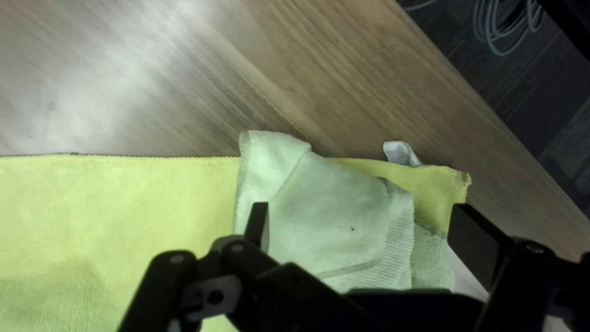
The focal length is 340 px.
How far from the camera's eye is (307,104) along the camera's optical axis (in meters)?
0.24

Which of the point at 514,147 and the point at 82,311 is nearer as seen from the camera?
the point at 82,311

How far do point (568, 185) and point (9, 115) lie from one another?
1.44 meters

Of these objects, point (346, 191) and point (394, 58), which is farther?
point (394, 58)

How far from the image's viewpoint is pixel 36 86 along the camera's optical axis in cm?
21.0

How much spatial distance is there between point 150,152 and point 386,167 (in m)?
0.17

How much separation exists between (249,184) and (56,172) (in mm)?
124

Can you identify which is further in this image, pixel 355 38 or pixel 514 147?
pixel 514 147

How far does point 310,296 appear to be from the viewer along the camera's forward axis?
0.09 meters

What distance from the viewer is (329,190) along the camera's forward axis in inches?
8.07

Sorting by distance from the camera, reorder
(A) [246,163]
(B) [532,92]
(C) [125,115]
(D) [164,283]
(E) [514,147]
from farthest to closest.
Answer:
(B) [532,92] → (E) [514,147] → (C) [125,115] → (A) [246,163] → (D) [164,283]

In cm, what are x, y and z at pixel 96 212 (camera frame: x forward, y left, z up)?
(21.8, 12.9, -2.9)

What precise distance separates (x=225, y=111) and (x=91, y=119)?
8.5cm

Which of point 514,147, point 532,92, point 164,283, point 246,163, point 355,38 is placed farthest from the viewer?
point 532,92

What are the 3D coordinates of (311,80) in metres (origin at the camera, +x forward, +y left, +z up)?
(0.241, -0.011, 0.063)

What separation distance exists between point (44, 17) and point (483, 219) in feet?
0.87

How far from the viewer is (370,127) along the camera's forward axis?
0.832 feet

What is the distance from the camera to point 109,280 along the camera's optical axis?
22.3 cm

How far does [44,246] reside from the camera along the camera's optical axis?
21.4 centimetres

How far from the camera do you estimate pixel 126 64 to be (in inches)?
8.57

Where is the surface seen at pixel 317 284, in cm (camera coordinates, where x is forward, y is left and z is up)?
(9.0, -0.6, -3.1)

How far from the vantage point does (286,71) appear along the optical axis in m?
0.24
